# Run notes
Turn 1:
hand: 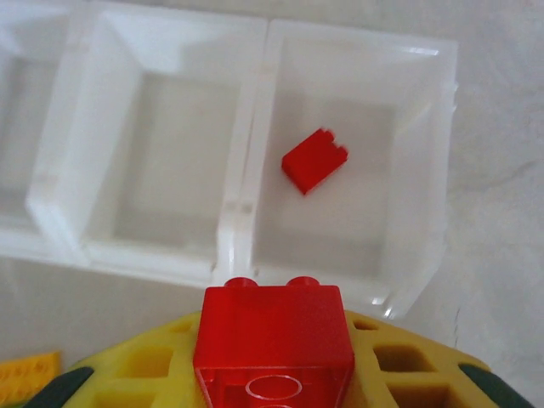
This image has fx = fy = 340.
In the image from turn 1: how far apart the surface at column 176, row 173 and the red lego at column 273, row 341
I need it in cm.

23.6cm

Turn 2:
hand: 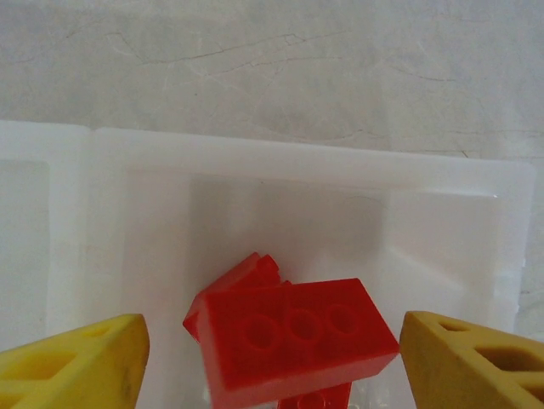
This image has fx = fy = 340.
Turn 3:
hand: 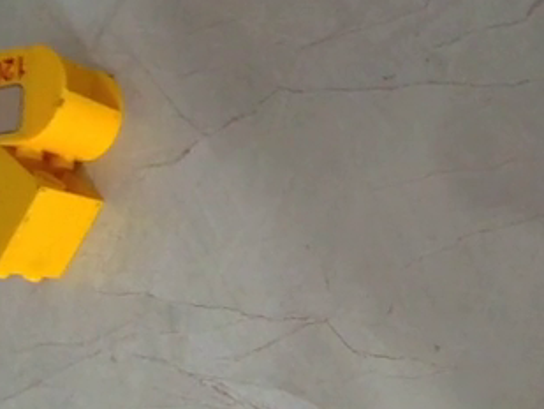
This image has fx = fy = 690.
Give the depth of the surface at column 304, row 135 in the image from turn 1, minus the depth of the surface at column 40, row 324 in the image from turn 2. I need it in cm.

11.0cm

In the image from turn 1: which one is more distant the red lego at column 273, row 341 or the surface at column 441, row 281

the surface at column 441, row 281

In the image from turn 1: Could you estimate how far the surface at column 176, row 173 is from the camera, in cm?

28.1cm

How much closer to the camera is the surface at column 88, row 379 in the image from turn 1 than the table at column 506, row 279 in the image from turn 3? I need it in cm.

14.5cm

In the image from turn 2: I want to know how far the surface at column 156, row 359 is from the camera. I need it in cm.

17.1cm

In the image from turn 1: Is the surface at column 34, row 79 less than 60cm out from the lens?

yes

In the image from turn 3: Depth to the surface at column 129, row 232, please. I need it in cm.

28.4cm

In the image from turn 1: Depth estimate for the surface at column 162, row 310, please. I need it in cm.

27.0cm

